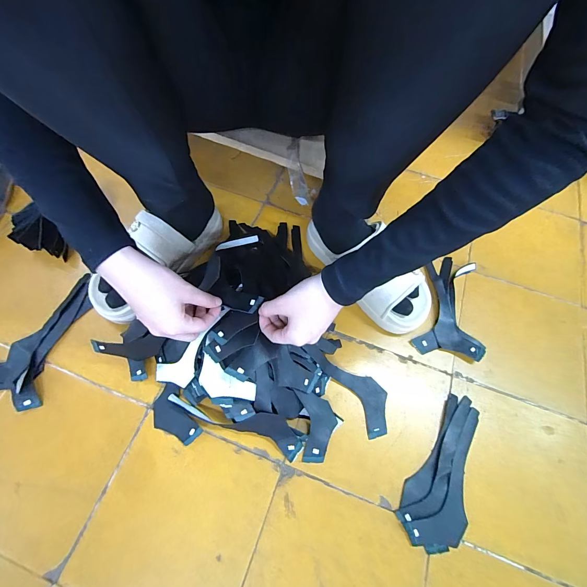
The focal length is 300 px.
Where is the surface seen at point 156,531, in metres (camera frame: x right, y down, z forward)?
(-0.166, 0.288, 0.362)

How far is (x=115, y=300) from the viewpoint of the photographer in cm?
43.8

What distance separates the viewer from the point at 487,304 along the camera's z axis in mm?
502

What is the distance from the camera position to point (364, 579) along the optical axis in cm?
34.7

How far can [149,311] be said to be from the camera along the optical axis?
1.058 ft

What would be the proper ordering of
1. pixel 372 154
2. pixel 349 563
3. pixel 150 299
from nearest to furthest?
pixel 372 154
pixel 150 299
pixel 349 563

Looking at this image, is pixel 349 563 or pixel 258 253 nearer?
pixel 349 563

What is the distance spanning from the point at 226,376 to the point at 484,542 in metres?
0.373

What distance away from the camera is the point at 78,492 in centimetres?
37.5

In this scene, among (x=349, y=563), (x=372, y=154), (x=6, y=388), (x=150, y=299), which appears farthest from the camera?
(x=6, y=388)

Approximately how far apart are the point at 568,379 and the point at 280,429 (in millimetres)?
439

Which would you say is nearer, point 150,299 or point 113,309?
point 150,299

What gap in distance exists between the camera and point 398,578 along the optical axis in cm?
34.8

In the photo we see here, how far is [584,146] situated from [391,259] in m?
0.150

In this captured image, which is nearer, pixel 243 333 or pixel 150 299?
pixel 150 299

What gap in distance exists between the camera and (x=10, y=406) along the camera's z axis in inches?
16.29

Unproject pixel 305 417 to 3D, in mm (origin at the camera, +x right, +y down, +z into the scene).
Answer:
(17, 176, 424)

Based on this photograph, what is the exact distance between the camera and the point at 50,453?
0.392 metres

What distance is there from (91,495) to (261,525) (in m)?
0.216

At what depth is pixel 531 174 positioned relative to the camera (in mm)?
220

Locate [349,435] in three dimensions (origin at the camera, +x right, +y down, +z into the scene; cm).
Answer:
(7.8, 19.7, 41.5)

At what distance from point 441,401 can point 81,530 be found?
0.495m

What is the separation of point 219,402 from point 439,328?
0.354 metres
